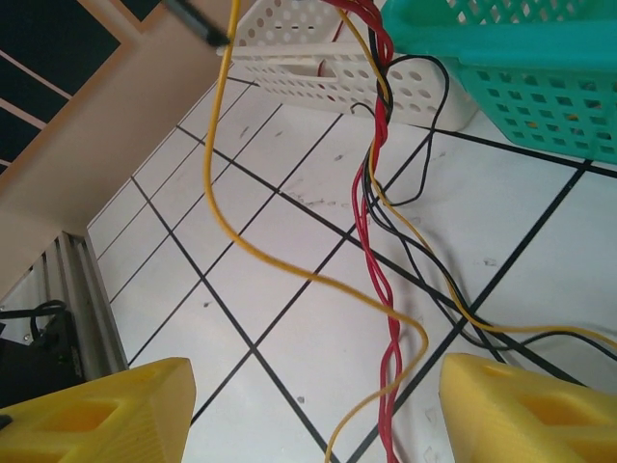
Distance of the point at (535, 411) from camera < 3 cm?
no

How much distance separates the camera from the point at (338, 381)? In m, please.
roughly 0.212 m

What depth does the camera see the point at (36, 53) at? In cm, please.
roughly 50.4 cm

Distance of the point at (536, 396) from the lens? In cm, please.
roughly 7.0 cm

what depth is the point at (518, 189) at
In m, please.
roughly 0.213 m

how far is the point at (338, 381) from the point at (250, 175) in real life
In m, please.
roughly 0.231 m

